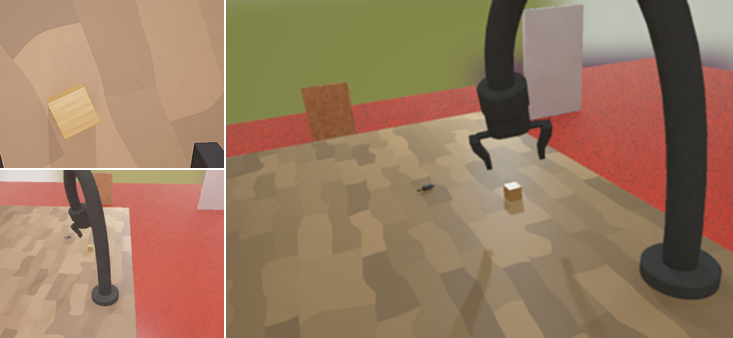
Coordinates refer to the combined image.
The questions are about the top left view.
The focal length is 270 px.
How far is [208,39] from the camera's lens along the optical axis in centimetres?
19.4

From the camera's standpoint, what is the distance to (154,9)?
0.603 feet

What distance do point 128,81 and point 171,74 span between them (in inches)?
1.23

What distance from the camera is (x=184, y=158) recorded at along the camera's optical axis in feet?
0.66

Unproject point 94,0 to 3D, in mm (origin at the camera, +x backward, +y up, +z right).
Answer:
(-175, 53, -11)

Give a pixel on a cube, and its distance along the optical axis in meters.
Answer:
(72,111), 0.156 meters

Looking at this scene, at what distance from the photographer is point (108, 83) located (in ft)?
0.60

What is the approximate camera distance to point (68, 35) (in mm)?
174

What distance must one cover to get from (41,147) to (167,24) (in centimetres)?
11.7

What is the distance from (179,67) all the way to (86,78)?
2.56 inches

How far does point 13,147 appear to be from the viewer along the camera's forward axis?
17.5 centimetres

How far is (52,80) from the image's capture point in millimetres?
175

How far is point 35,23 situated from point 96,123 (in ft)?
0.24

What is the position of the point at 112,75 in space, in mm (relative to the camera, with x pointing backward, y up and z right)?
(-183, 6, 0)

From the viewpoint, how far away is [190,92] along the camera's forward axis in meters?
0.20
